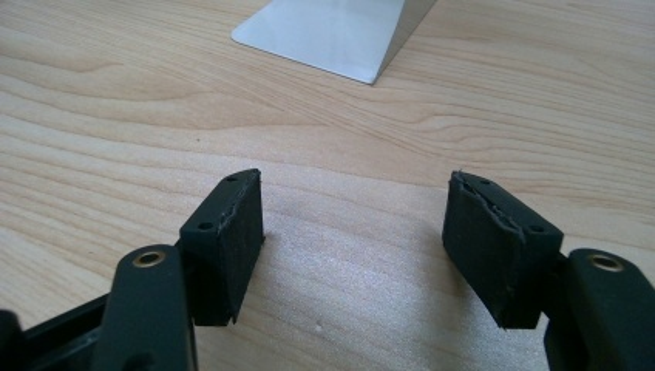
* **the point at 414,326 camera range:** 9.1 centimetres
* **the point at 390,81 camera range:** 15.5 centimetres
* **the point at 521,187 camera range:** 12.0 centimetres
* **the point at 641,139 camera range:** 13.5 centimetres
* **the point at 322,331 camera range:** 9.0 centimetres
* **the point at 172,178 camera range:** 12.0 centimetres
